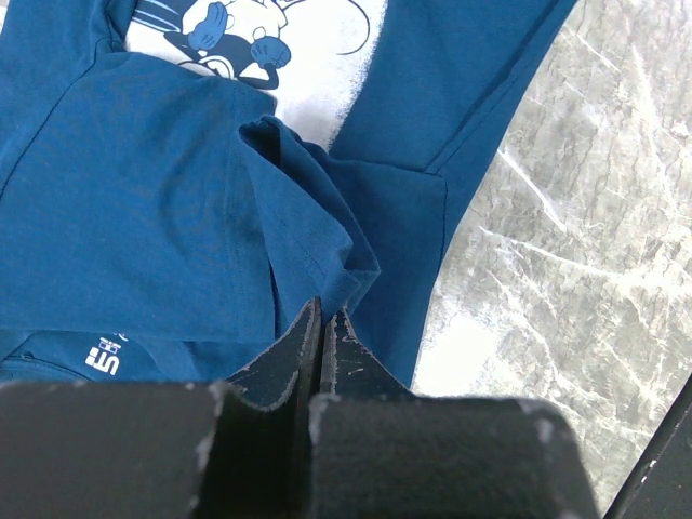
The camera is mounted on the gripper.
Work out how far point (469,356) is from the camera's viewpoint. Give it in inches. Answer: 10.2 inches.
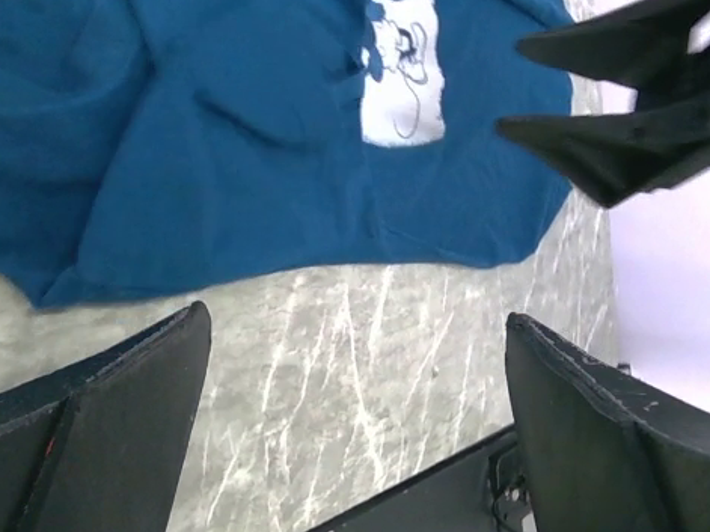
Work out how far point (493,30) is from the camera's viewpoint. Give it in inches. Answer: 21.8 inches.
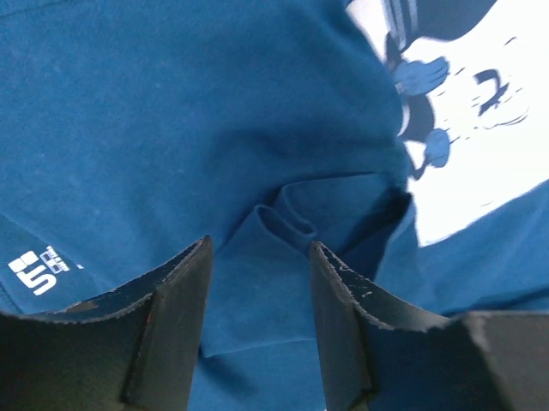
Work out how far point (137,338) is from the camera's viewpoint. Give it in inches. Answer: 2.8 inches.
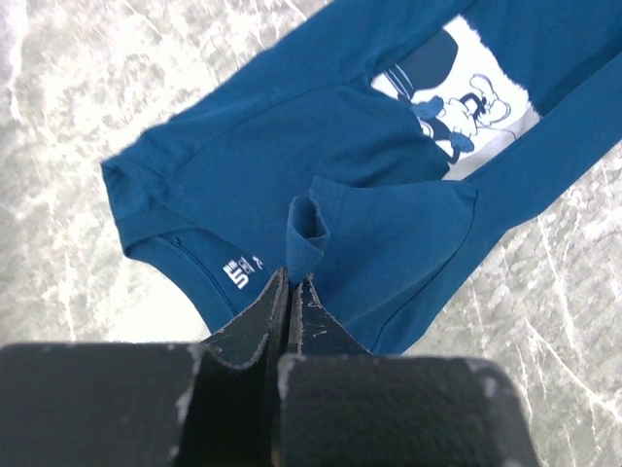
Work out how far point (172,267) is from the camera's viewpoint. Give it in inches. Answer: 12.3 inches.
